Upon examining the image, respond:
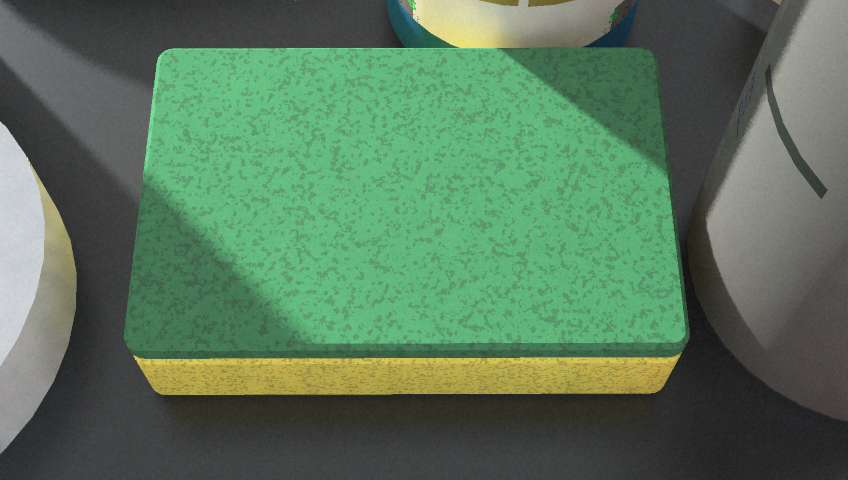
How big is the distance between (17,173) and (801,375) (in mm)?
162

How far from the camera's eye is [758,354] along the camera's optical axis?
231mm

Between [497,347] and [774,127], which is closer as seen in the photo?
[774,127]

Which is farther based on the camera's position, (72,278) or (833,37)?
(72,278)

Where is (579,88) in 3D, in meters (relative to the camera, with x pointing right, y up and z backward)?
(0.033, 0.032, -0.243)

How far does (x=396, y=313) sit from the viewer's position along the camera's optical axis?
219 mm

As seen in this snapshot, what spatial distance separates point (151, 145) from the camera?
0.774 feet

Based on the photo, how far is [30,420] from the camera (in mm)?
238

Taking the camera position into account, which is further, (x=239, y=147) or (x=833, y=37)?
(x=239, y=147)

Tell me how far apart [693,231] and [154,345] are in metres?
0.11

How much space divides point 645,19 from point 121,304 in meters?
0.14

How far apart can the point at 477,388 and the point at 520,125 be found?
55 millimetres

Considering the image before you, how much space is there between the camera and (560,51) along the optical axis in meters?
0.25

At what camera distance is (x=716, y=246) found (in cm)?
22.8

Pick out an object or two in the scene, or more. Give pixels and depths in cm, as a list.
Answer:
- sponge (407, 223): 22.8 cm

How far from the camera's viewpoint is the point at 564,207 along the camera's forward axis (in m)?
0.23

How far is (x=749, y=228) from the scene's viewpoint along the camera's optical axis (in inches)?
8.28

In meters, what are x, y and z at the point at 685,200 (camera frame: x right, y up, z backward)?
(0.059, 0.009, -0.262)
